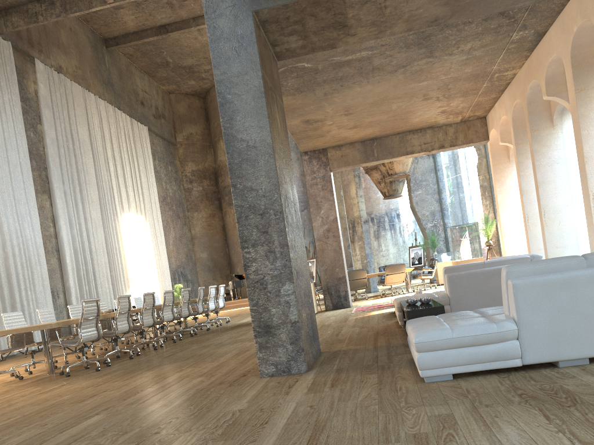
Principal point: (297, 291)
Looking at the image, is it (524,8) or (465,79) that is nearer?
(524,8)

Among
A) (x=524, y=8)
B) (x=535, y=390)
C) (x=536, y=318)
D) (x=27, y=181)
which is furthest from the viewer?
(x=27, y=181)

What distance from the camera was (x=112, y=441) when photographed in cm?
322

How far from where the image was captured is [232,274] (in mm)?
24823

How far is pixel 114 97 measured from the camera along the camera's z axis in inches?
809

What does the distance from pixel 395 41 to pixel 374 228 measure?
18481 millimetres

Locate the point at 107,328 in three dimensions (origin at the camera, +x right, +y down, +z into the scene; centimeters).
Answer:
(-351, 68, 944)

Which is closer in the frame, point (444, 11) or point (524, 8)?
point (444, 11)

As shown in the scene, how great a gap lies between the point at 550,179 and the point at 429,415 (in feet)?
24.4

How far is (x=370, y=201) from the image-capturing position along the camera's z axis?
25.2m

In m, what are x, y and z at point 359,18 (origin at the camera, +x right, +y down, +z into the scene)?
(0.61, -2.65, 4.95)

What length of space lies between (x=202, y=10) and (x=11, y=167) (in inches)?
401

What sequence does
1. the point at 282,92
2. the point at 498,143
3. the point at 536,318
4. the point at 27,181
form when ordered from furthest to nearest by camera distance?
the point at 27,181
the point at 498,143
the point at 282,92
the point at 536,318

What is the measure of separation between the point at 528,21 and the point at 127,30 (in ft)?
58.0

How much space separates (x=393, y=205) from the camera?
994 inches

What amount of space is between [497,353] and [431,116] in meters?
8.58

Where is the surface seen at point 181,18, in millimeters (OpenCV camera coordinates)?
(-4489, -10584, 19776)

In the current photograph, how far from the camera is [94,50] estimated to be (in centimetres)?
1946

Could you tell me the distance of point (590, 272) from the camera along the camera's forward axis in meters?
3.32

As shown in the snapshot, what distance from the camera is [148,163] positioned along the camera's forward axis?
887 inches

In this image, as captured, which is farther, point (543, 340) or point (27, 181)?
point (27, 181)

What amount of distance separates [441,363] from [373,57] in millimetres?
5476

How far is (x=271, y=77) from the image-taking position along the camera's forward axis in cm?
507
